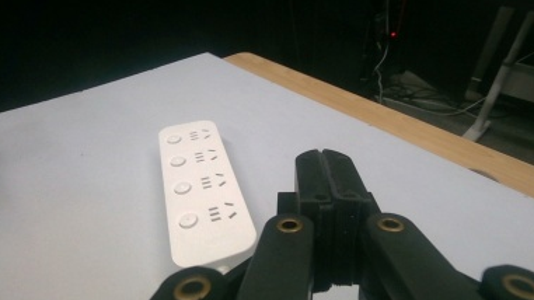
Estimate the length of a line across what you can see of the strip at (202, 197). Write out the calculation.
Actual size ≈ 7.1 cm
Edges: (165, 202), (242, 192)
Size in pixels = √((242 - 165)² + (202 - 192)²) = 78 px
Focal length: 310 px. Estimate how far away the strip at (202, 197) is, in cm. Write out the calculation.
Distance = focal length · actual size / size in pixels = 310 · 7.1 / 78 = 28.2 cm
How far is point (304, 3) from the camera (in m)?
1.547
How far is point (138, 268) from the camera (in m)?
0.260
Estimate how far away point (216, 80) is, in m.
0.558
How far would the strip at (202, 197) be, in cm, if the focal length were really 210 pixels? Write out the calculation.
Distance = focal length · actual size / size in pixels = 210 · 7.1 / 78 = 19.1 cm
